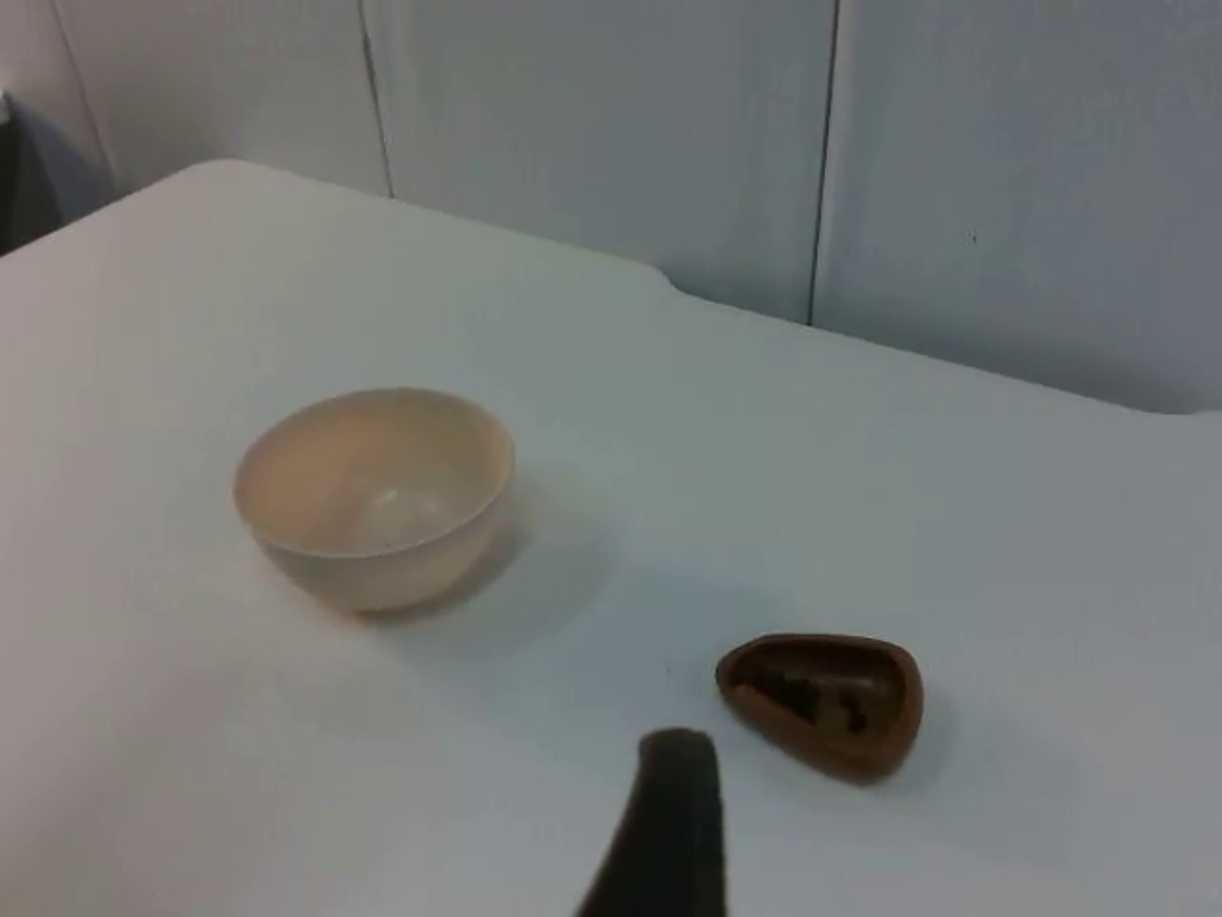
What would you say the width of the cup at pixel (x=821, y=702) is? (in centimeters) roughly 6.3 centimeters
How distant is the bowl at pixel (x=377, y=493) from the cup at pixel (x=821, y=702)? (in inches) roughly 11.1 inches
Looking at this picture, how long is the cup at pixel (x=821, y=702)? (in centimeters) roughly 9.4 centimeters
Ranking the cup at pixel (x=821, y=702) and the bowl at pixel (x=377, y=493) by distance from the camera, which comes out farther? the bowl
